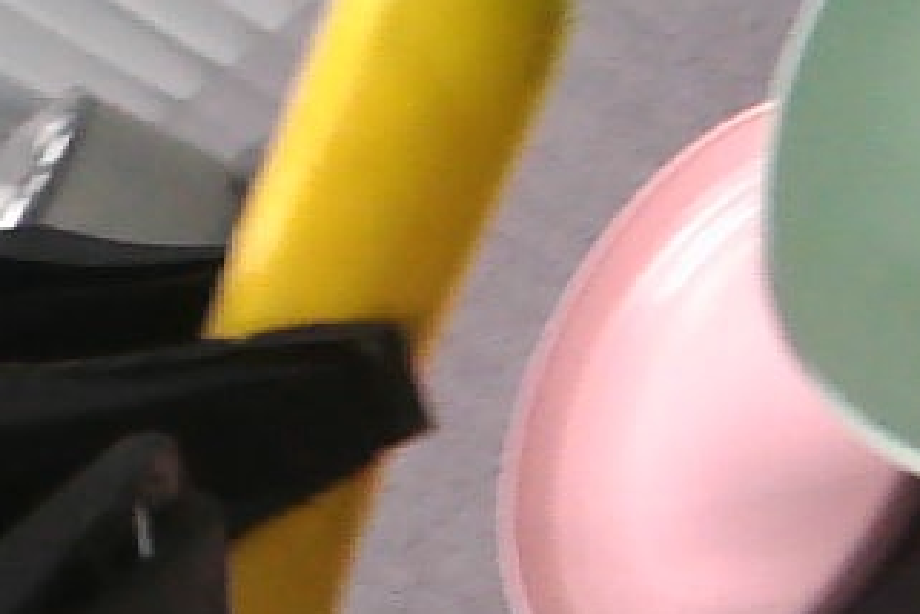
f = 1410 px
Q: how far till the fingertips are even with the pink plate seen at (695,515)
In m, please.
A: About 0.270 metres.
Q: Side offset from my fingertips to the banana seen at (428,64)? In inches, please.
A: 1.1 inches to the left.
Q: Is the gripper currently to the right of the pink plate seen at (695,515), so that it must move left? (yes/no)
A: No.
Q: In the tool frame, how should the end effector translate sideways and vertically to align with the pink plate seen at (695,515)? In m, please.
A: 0.030 metres to the right, 0.190 metres down.
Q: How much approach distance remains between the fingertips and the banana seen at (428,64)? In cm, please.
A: About 10.9 centimetres.
